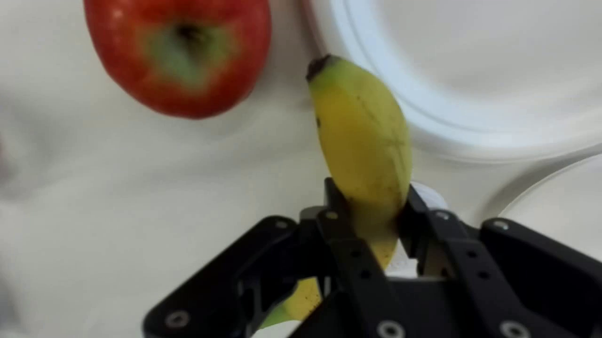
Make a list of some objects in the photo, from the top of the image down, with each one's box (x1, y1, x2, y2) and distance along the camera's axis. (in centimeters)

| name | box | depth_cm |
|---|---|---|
| red apple | [84, 0, 271, 119] | 12.2 |
| white plate | [306, 0, 602, 162] | 18.3 |
| white plate | [500, 155, 602, 261] | 23.1 |

